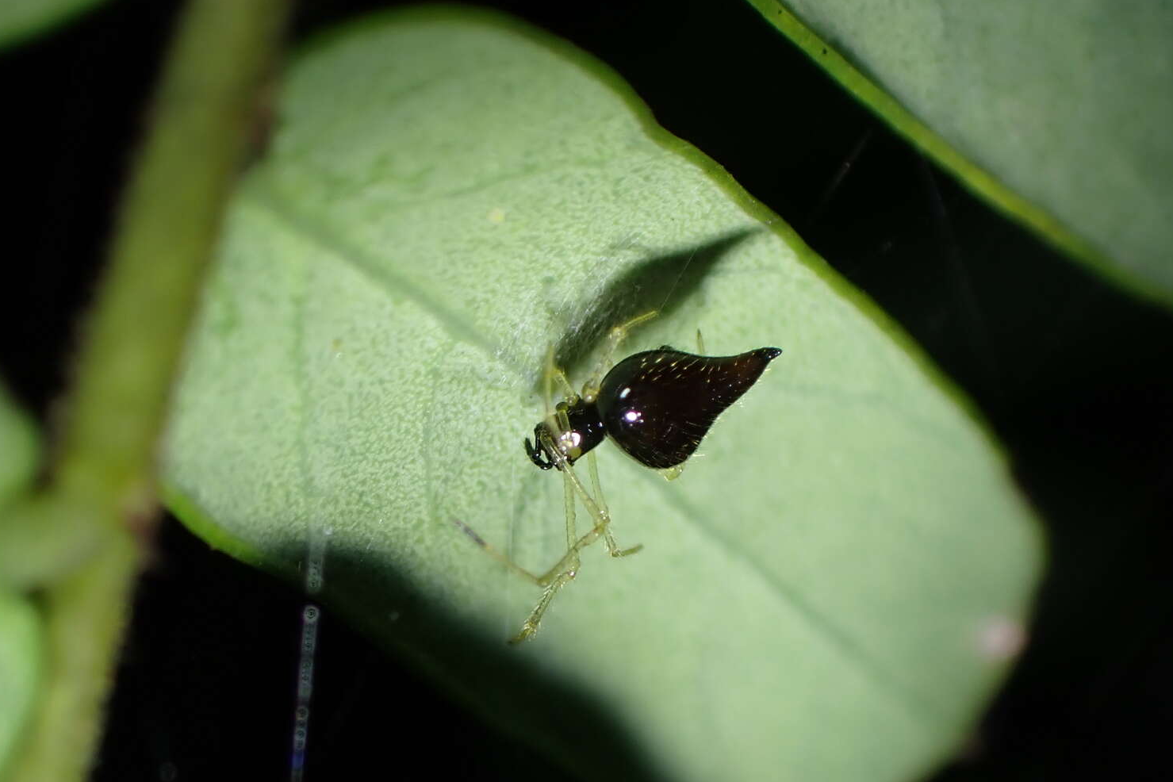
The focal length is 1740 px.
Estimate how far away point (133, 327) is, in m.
0.028
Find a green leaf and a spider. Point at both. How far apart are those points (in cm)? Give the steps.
Green leaf: at (441, 400), depth: about 3.2 cm
Spider: at (635, 425), depth: about 3.6 cm
Offset in the image plane: about 0.4 cm
Depth offset = 3.6 - 3.2 = 0.4 cm
Total distance = sqrt(offset in the image plane^2 + depth offset^2) = sqrt(0.4^2 + 0.4^2) = 0.6 cm
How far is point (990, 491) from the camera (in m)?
0.034
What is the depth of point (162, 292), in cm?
2.8
